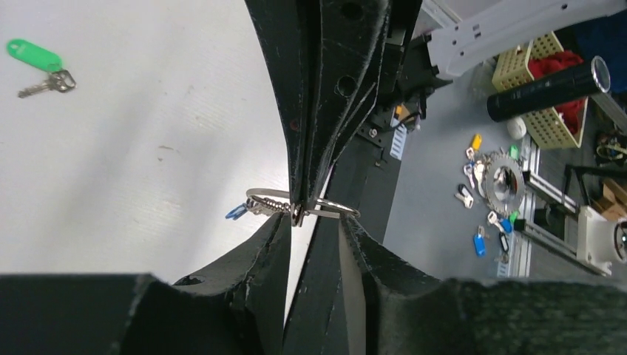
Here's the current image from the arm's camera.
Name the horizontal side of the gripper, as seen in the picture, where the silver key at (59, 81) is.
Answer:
Left.
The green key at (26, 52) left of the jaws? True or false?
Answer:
True.
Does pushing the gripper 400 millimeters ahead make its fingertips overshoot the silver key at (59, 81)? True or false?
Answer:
True.
